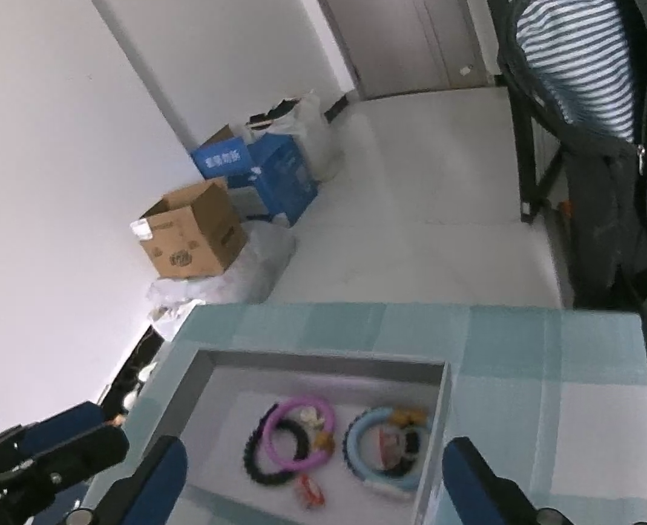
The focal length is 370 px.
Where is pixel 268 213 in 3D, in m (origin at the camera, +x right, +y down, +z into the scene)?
(-0.192, -0.178, 1.309)

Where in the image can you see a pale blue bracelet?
[376, 460]

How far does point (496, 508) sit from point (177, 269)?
1.086 meters

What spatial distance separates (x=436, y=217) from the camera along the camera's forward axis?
1091 mm

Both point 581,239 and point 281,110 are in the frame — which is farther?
point 281,110

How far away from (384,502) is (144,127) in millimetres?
1238

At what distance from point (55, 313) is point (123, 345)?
249mm

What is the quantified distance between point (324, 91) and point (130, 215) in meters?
1.494

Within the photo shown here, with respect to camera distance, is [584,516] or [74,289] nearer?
[584,516]

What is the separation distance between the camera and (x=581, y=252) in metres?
0.304

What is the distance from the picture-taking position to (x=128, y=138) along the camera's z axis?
1022 mm

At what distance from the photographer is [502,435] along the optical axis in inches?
7.48

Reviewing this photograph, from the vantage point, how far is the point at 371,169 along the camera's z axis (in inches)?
58.04

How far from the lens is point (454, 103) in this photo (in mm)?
1816

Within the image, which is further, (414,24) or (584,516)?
(414,24)

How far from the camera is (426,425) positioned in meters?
0.206

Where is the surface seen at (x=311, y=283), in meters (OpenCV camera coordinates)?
(-0.034, 0.061, 1.054)

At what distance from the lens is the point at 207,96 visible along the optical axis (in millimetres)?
1339
